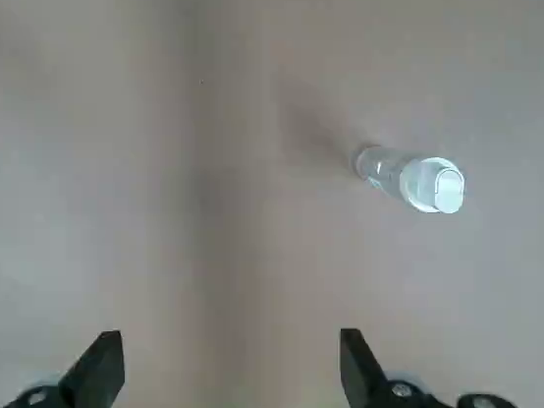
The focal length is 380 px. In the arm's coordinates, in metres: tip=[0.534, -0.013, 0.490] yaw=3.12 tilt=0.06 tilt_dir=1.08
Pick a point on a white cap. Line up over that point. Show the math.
White cap: pixel (441, 183)
Going straight down, the gripper lands at: (259, 183)
Gap right in the image ≈ 0.186 m
Gap up in the image ≈ 0.031 m
Image right, in the arm's axes = (cos(yaw), sin(yaw)) = (cos(3.12), sin(3.12)) = (-1.000, 0.022)
Image up, in the arm's axes = (-sin(yaw), cos(yaw)) = (-0.022, -1.000)
Move = gap right · image right + gap up · image up = 0.186 · (-1.000, 0.022) + 0.031 · (-0.022, -1.000) = (-0.187, -0.027) m
New position = tip + move = (0.534, -0.013) + (-0.187, -0.027) = (0.347, -0.040) m
Length of the move = √((-0.187)² + (-0.027)²) = 0.189 m
Lined up to begin with (within 0.02 m)? 0.189 ≥ 0.02, so no
